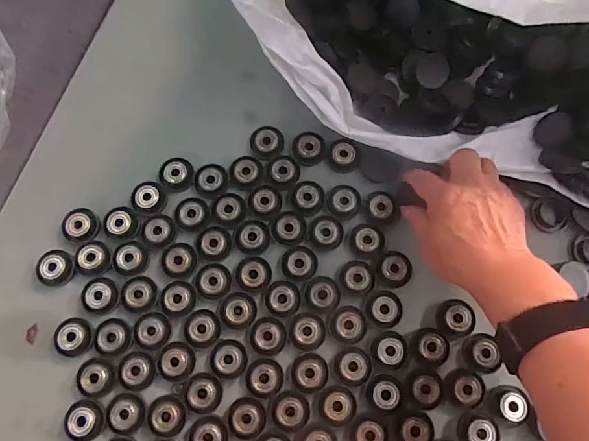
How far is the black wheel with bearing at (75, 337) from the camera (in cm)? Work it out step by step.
Edges: (72, 318), (72, 357)
True size ≈ 3.3 cm
Size in pixels = 357 − 318 = 39 px
Focal length ≈ 420 px
Depth = focal length × true size / size in pixels = 420 × 3.3 / 39 = 35.5 cm
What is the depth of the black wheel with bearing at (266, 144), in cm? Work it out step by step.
Edges: (249, 142), (284, 142)
True size ≈ 3.3 cm
Size in pixels = 284 − 249 = 35 px
Depth = focal length × true size / size in pixels = 420 × 3.3 / 35 = 39.6 cm
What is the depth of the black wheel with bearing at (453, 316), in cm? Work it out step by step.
Edges: (435, 318), (476, 318)
True size ≈ 3.5 cm
Size in pixels = 476 − 435 = 41 px
Depth = focal length × true size / size in pixels = 420 × 3.5 / 41 = 35.9 cm
